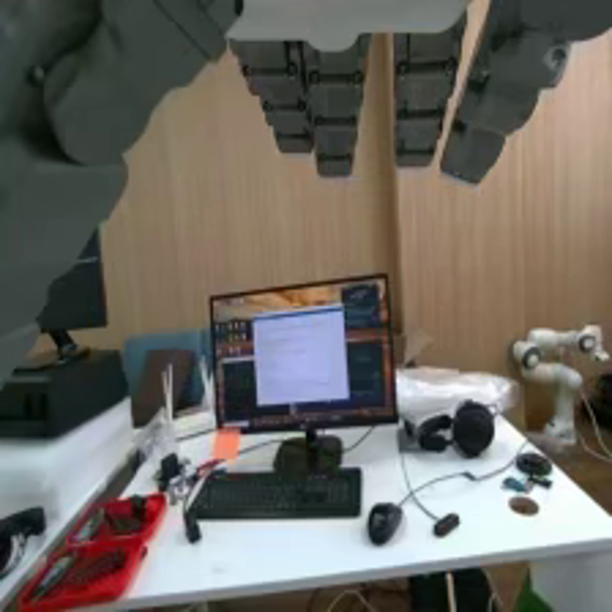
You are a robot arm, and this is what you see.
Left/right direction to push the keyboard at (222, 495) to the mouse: right.
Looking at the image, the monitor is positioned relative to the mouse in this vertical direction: up.
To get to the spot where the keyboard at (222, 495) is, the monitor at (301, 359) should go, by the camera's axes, 0.205 meters left, 0.258 meters down and 0.106 meters back.
